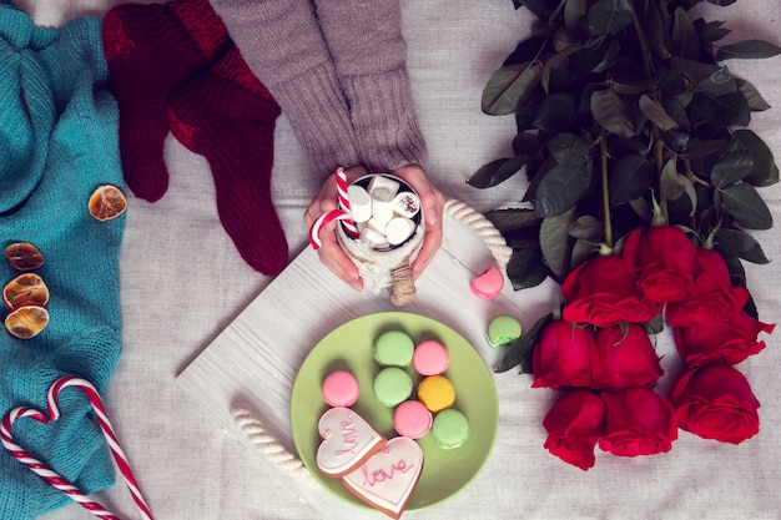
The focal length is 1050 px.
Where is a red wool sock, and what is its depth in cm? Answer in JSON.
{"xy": [236, 155], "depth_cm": 132.4}
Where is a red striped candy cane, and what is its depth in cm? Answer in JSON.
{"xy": [346, 202], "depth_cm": 109.9}
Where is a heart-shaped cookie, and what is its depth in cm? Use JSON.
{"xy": [344, 442], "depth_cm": 116.3}
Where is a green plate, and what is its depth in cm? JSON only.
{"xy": [381, 417], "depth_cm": 119.9}
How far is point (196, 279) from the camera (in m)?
1.29
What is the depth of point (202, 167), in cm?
135.5
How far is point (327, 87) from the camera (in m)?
1.26
